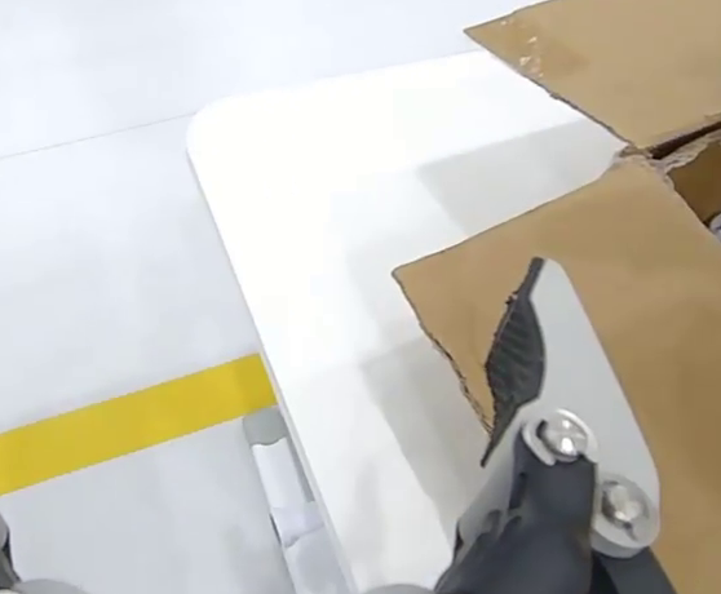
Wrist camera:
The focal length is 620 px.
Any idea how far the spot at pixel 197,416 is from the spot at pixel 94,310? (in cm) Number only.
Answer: 27.0
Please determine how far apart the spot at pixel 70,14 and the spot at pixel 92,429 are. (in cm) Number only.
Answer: 108.6
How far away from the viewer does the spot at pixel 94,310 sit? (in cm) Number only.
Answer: 105.7
